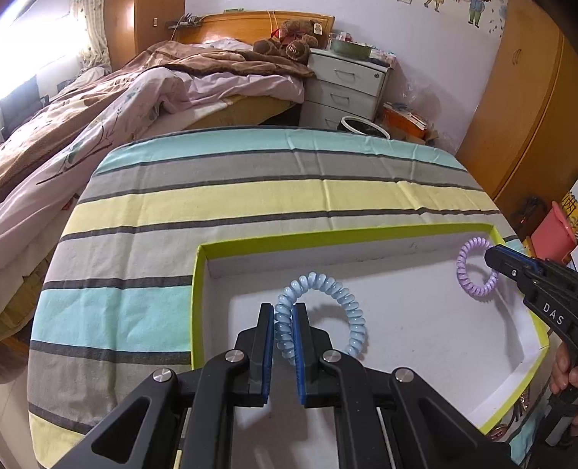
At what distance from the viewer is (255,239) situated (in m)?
0.133

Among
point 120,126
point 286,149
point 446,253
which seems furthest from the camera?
point 120,126

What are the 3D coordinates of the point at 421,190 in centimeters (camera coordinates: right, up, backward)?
(16.4, 5.7, -25.5)

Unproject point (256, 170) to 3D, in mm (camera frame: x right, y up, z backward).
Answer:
(-33, 65, -230)

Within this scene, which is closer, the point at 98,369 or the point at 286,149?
the point at 98,369

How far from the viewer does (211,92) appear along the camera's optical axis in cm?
67.5

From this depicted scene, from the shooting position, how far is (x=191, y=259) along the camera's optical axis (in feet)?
0.505

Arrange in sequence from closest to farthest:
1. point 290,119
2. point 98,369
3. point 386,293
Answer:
point 98,369 < point 386,293 < point 290,119

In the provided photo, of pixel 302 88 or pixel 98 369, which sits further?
pixel 302 88

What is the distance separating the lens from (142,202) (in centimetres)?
18.5

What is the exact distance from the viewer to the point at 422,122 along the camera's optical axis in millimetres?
1177

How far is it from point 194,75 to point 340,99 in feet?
2.397

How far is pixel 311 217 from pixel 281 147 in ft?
0.372

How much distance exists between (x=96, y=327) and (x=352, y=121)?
1210 mm

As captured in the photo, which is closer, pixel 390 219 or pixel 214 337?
pixel 214 337

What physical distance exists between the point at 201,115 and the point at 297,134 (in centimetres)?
51.3

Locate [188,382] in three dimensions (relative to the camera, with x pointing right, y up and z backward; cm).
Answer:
(-3.3, -4.7, -6.0)

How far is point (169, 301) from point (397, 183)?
0.259 meters

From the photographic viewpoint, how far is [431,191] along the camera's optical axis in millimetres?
259

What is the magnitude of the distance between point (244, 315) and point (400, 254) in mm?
127

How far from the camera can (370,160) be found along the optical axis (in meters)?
0.277

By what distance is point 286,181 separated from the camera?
0.224m

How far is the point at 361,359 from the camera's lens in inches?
4.74
